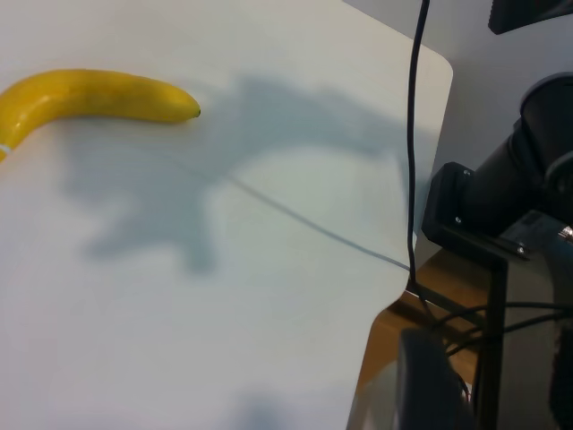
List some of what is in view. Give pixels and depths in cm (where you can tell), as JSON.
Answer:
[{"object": "thin cable", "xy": [411, 179]}, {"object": "wooden stand", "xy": [394, 340]}, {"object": "banana", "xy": [90, 94], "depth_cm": 36.9}]

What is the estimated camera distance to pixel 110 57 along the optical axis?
0.419 meters

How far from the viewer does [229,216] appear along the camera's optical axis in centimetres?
39.6

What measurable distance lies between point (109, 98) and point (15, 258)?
5.49 inches

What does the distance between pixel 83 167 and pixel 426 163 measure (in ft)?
1.118

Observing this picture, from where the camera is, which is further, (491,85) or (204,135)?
(491,85)

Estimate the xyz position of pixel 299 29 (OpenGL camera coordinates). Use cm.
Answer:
(0.8, 20.1, -53.4)

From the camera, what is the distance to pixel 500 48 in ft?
1.869

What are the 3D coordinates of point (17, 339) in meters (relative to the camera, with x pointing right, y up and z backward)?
(-0.175, -0.086, -0.300)

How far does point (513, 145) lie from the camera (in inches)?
15.56

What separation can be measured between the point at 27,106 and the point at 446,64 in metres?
0.494

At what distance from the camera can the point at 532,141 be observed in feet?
1.251

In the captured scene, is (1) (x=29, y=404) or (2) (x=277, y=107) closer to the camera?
(1) (x=29, y=404)

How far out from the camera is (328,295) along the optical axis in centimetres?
39.9

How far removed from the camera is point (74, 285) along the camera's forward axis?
327 mm

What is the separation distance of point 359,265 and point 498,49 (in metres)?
0.343

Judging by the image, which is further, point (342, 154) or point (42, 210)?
point (342, 154)

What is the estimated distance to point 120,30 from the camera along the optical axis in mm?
437
